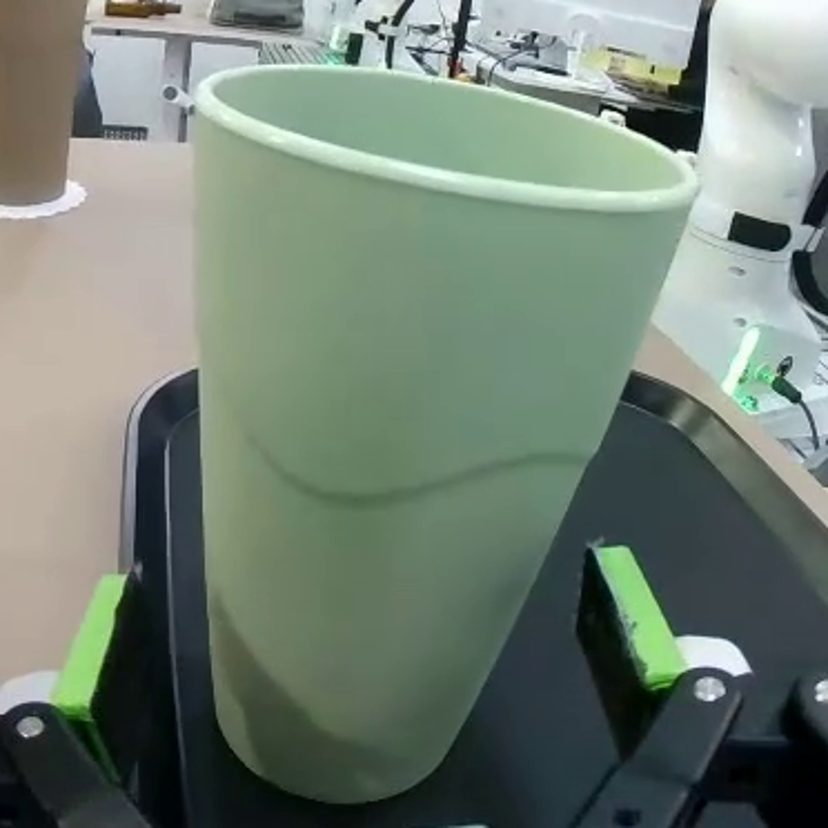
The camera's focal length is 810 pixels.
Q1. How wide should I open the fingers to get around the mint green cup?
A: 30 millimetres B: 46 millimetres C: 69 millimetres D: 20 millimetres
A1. C

